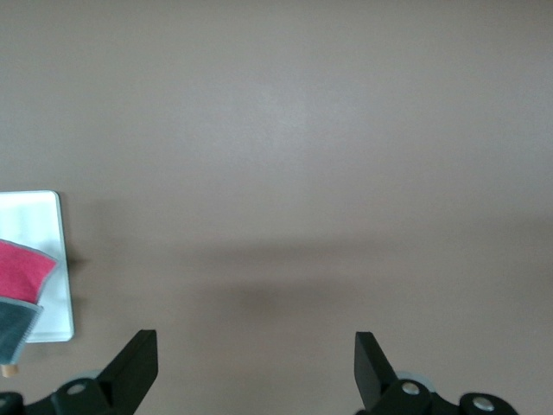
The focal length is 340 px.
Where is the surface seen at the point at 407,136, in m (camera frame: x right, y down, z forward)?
(0.195, -0.114, 0.506)

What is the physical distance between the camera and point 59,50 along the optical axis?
0.491 m

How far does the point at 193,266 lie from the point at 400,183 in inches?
13.72

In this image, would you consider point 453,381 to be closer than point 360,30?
No

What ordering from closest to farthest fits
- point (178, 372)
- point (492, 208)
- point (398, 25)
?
point (398, 25) < point (492, 208) < point (178, 372)

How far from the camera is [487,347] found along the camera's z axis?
1.803ft

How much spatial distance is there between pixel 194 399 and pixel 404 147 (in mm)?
536

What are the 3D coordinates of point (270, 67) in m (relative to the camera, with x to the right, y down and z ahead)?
(-0.014, -0.213, 0.494)

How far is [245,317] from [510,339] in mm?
437

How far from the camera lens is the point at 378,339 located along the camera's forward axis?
1.798 ft

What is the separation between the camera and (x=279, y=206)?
1.707 feet

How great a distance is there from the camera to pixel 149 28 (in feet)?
1.598

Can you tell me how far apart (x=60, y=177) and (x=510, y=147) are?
2.277 feet

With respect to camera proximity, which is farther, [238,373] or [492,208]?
[238,373]

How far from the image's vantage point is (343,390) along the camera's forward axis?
0.560m

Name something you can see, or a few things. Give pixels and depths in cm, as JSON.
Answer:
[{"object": "towel", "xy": [22, 270], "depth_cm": 44.7}]

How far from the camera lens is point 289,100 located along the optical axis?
0.500m

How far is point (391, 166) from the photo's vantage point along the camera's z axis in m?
0.512
